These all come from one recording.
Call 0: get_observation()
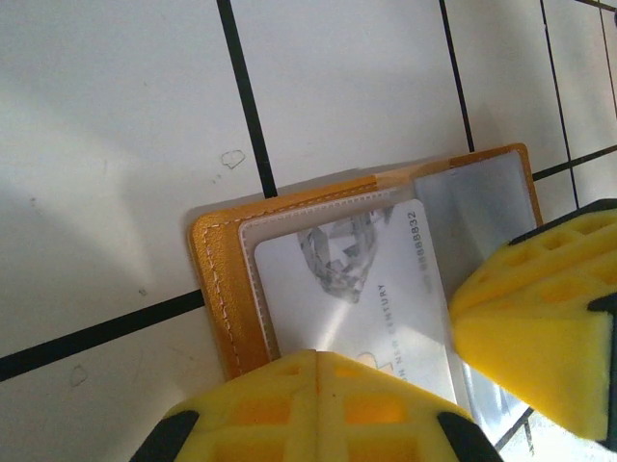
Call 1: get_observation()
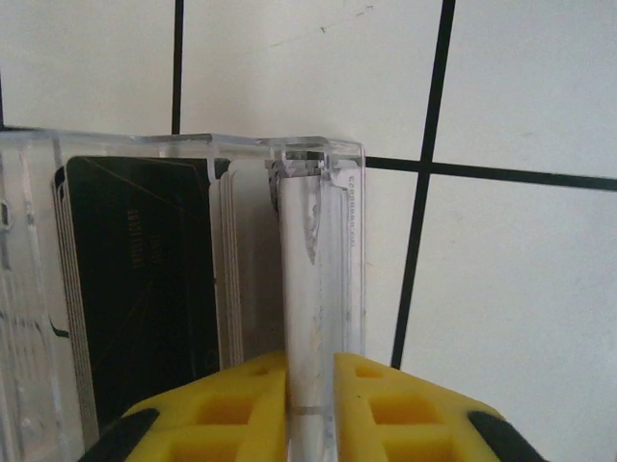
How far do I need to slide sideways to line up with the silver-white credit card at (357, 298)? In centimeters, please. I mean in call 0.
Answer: 1.2 centimetres right
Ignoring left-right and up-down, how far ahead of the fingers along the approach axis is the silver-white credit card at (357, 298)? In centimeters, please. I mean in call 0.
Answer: Roughly 1.5 centimetres
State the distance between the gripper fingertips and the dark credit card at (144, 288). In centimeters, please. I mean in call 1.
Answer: Roughly 4.5 centimetres
